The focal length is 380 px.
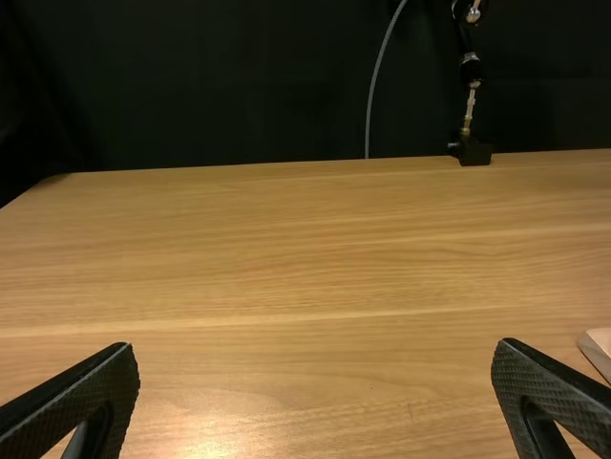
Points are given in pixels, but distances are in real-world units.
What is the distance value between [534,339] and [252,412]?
8.45 inches

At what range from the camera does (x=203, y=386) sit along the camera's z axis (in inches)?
10.12

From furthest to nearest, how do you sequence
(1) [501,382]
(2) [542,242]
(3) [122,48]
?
1. (3) [122,48]
2. (2) [542,242]
3. (1) [501,382]

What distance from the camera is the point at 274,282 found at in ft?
1.153

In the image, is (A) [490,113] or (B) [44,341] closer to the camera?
(B) [44,341]

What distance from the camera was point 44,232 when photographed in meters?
0.447

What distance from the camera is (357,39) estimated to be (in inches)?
24.02

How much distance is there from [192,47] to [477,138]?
48.0 cm

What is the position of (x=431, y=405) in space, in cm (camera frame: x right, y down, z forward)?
(7.9, 11.5, 23.8)

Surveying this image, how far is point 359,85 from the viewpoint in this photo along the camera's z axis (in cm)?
64.7

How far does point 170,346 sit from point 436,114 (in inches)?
23.31

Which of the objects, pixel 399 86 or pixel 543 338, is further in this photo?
pixel 399 86

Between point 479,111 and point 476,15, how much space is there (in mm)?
251

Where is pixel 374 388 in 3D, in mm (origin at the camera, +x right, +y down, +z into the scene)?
(44, 108, 251)

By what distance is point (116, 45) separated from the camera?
0.594 m

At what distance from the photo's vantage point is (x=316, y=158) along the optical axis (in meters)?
0.709

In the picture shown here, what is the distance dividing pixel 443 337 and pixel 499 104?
56.3 centimetres

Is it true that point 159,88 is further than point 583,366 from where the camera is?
Yes

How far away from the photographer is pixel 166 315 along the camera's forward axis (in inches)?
12.58

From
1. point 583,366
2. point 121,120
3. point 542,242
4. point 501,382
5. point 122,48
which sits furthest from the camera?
point 121,120

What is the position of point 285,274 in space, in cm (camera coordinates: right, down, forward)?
(-2.2, 4.5, 36.1)

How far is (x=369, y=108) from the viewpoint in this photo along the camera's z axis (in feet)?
2.154

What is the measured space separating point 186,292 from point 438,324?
223 millimetres
